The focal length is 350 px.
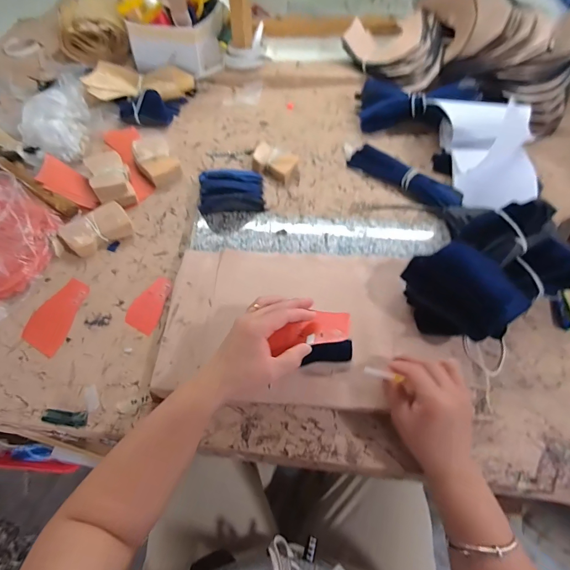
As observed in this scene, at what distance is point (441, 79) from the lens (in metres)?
0.743

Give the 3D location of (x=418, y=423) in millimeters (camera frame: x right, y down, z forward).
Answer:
(131, 139, 357)

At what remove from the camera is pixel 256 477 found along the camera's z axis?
574 millimetres

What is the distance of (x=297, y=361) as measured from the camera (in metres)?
0.374

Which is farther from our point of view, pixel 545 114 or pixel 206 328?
pixel 545 114

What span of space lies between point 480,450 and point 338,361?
182 mm

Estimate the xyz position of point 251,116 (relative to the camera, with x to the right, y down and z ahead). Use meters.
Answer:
(-0.074, -0.351, 0.735)

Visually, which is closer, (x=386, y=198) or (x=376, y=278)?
(x=376, y=278)

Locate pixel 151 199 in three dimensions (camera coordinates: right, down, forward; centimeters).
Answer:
(-23.9, -15.0, 60.4)

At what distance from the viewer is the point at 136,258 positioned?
1.749ft

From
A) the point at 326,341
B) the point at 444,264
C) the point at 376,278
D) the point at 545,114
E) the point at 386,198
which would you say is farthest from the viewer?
the point at 545,114

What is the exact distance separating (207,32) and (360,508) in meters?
0.938

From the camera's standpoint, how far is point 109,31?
75.2 centimetres

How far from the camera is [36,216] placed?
54.6 cm

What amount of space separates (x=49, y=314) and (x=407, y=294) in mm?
495

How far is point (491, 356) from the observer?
1.534 feet

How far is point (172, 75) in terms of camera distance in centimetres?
73.8

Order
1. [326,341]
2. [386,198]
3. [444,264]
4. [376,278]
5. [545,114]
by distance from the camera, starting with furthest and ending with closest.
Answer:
[545,114], [386,198], [376,278], [444,264], [326,341]

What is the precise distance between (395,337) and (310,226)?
0.700 feet

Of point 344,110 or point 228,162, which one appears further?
point 344,110

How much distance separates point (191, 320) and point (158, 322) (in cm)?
5.5

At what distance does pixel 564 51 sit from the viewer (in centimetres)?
69.9

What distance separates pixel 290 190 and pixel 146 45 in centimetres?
47.3
